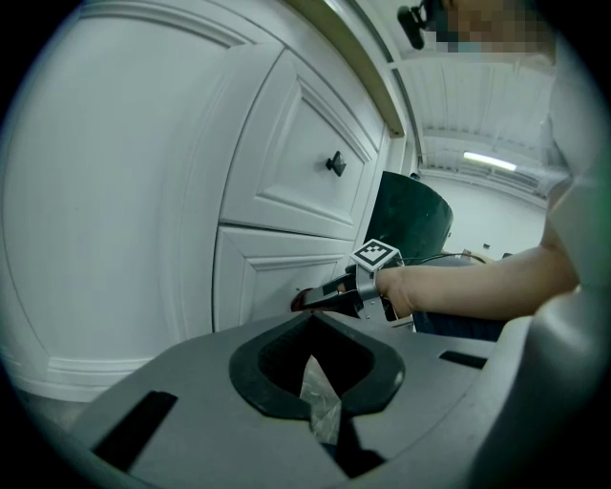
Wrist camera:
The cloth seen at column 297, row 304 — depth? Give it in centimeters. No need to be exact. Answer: 25cm
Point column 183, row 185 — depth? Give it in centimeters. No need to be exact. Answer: 9cm
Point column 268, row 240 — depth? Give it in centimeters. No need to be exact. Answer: 16cm
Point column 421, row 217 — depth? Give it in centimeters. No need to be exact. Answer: 45cm
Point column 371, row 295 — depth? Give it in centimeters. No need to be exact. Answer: 20cm
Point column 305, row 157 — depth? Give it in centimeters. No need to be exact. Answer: 17cm
